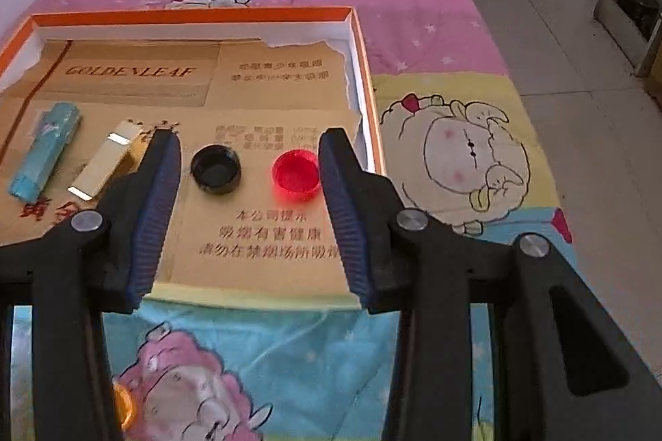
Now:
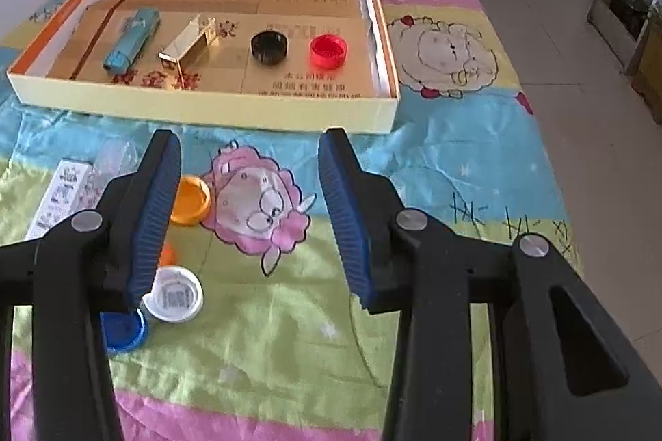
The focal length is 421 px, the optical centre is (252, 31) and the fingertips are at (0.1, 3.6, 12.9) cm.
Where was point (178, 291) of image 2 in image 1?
out of view
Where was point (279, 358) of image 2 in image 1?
out of view
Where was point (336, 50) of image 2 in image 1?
[308, 172]
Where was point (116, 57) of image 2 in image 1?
[22, 183]
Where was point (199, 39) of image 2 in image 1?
[122, 160]
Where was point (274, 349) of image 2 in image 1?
out of view
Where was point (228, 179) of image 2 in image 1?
[158, 378]
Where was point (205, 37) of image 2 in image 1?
[131, 155]
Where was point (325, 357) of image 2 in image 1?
out of view
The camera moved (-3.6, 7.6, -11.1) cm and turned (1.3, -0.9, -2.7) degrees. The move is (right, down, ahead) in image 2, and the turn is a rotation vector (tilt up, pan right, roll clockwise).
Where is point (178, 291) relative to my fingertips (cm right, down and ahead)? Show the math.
In image 1: out of view, so can't triangulate
Estimated depth ≈ 18.6 cm
Right of the camera ≈ -3.9 cm
Down from the camera ≈ 13.5 cm
Offset = (right, down, depth) - fingertips = (-3.9, 13.5, 18.6) - (0.1, 3.6, 12.9) = (-4.0, 9.9, 5.7) cm
Would closing now pinch that exact spot? no
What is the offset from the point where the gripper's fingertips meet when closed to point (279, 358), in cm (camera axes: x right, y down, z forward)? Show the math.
In image 1: out of view, so can't triangulate
Estimated depth ≈ 16.0 cm
Right of the camera ≈ 1.3 cm
Down from the camera ≈ 16.1 cm
Offset = (right, down, depth) - fingertips = (1.3, 16.1, 16.0) - (0.1, 3.6, 12.9) = (1.2, 12.5, 3.1) cm
Would closing now pinch that exact spot? no
